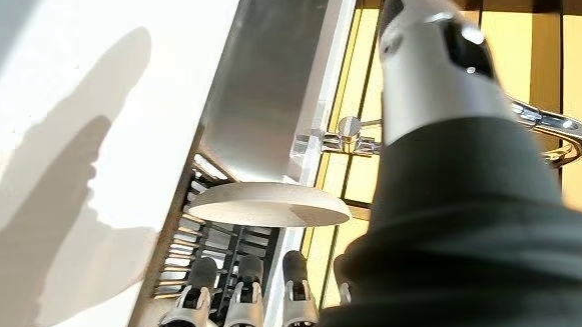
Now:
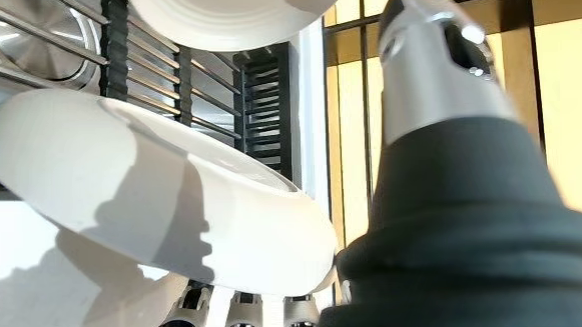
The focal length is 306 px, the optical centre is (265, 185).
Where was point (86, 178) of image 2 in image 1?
out of view
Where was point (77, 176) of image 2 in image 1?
out of view
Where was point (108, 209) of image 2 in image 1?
out of view
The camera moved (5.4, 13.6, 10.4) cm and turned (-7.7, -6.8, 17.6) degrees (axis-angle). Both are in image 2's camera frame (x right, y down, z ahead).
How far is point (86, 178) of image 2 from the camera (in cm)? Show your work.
In image 1: out of view, so can't triangulate
Depth by eye ≈ 8.3 cm
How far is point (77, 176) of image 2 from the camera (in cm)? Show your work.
In image 1: out of view, so can't triangulate
Depth by eye ≈ 8.3 cm
